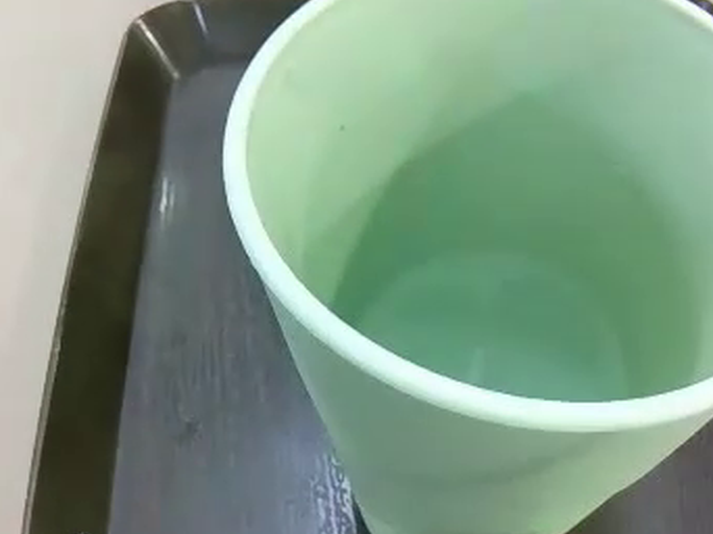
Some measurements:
Work out how far point <682, 103> is from the camera's viewpoint. 12.8 centimeters.
What's the z-distance of point <315, 432> from the camera? 24.5 centimeters.
How much is the distance from point <228, 71> to point <274, 67>? 24.4 centimeters.
Which one is more in the foreground, point <157, 203> or point <705, 272>? Point <705, 272>.
How far back is point <101, 257> relative to point <274, 67>, as seen by the camera? 15.7 centimeters.
please estimate depth for point <228, 71> 34.5 centimeters.
Using depth, how far is point <705, 272> from point <315, 432>? 14.8 centimeters.
Determine the distance from point <682, 103> to point <157, 203>. 22.5 centimeters.
